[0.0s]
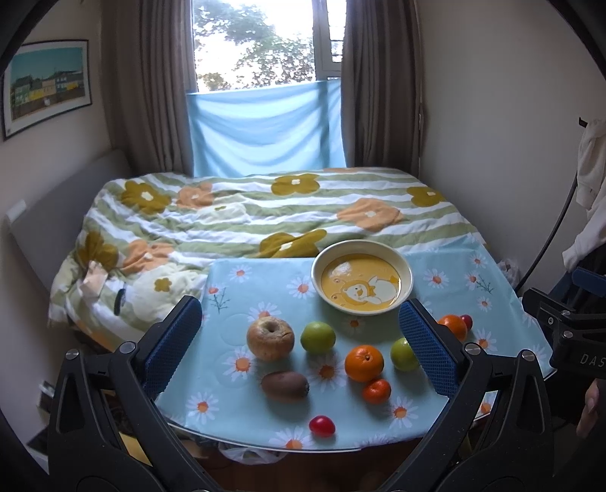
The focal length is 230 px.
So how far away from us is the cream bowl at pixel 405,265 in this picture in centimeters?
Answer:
43.5 cm
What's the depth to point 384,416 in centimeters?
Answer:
23.0 cm
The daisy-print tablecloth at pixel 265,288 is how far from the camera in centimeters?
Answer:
45.6 cm
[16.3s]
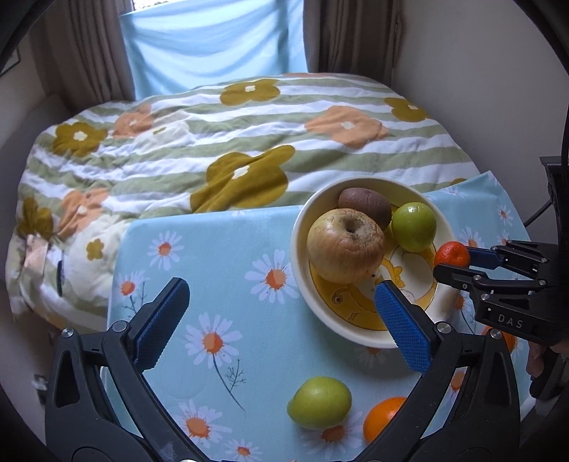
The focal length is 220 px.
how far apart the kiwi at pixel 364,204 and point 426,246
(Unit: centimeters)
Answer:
8.6 cm
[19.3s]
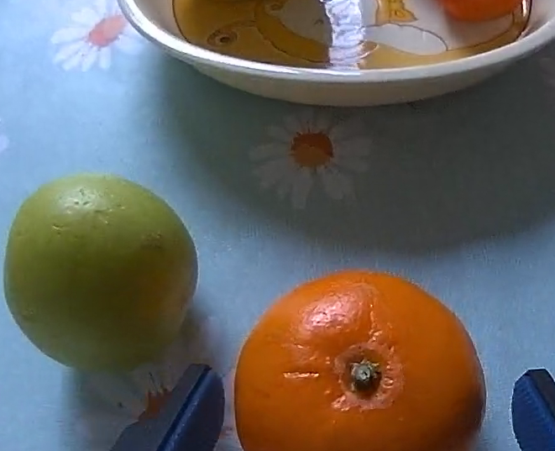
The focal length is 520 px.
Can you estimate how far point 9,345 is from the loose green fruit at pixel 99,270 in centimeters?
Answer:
7.1 cm
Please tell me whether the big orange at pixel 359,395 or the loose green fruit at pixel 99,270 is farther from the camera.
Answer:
the loose green fruit
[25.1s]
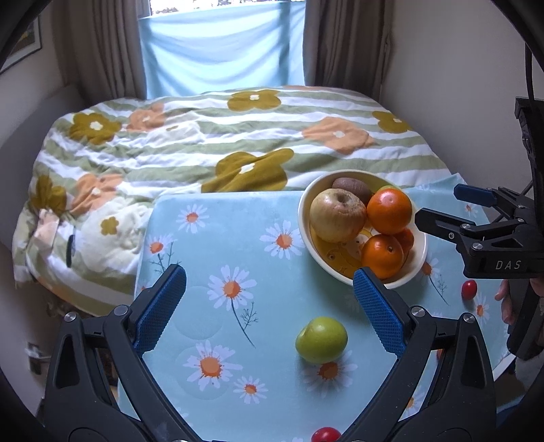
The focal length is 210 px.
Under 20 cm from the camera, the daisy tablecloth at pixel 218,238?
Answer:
no
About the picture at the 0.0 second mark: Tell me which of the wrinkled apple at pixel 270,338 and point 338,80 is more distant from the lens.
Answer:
point 338,80
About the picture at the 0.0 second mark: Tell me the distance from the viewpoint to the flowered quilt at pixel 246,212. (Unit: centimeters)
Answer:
106.4 cm
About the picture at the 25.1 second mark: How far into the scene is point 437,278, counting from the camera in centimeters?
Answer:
23.1 cm
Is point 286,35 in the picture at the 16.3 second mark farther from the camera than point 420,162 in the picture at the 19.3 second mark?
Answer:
yes
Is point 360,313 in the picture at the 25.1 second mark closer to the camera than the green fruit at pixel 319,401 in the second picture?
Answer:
no
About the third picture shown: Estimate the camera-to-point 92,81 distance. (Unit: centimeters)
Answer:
20.9 cm
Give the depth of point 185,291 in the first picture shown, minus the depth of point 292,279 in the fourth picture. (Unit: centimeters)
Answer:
43.6 cm
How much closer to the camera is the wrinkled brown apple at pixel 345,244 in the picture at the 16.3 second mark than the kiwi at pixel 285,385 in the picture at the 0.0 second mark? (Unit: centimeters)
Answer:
9.2 cm
